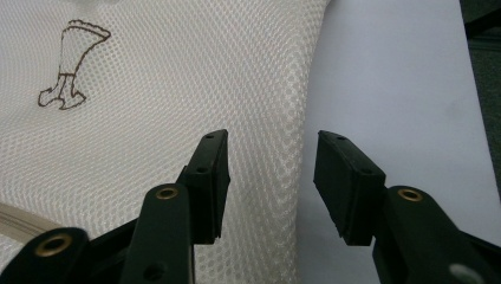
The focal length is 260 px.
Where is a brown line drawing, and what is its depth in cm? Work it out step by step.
Position in the image: (63, 92)
Edge pixels: (60, 100), (90, 24)
Apparent span = √((90 − 60)² + (100 − 24)²) = 82 px
Actual span ≈ 6.8 cm
Distance = focal length × actual span ÷ apparent span = 260 × 6.8 ÷ 82 = 21.6 cm
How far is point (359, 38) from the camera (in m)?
0.182
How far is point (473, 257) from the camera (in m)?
0.049
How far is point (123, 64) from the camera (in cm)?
19.8
